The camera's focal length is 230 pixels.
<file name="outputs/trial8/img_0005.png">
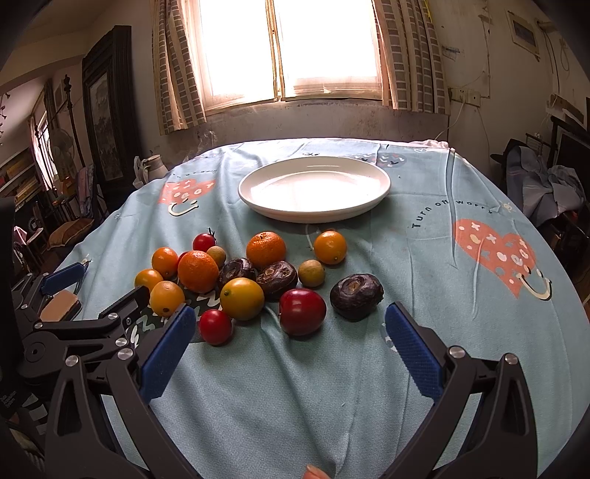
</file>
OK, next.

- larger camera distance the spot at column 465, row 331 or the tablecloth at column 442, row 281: the tablecloth at column 442, row 281
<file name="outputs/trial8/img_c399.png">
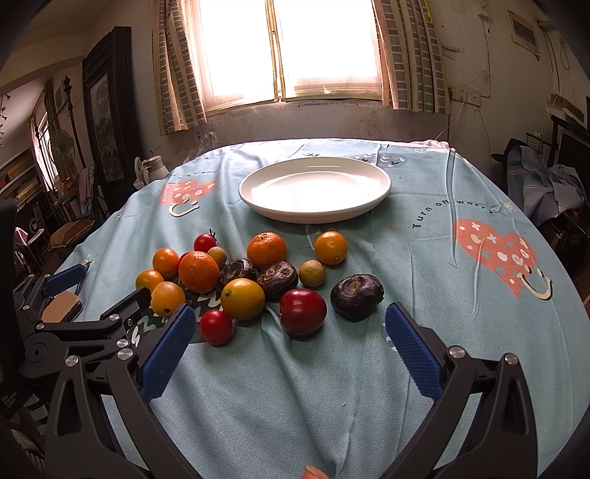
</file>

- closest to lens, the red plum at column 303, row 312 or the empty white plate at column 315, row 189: the red plum
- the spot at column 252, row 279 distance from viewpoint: 0.223 meters
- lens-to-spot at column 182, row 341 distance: 0.090 meters
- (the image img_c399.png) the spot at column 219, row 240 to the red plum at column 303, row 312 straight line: 0.185 meters
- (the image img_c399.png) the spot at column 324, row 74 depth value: 0.938 meters
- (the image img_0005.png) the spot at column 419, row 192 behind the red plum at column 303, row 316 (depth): 0.172 meters
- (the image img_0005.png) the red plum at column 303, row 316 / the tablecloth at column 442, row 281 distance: 0.149 meters
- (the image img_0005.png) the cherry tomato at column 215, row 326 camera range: 0.171 meters
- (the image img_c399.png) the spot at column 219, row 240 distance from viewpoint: 0.306 meters
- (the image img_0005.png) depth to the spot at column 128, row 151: 1.233 meters
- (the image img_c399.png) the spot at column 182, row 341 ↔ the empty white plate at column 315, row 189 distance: 0.349 meters
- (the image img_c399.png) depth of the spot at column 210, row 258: 0.228 meters
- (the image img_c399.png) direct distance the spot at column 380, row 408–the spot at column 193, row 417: 0.134 meters
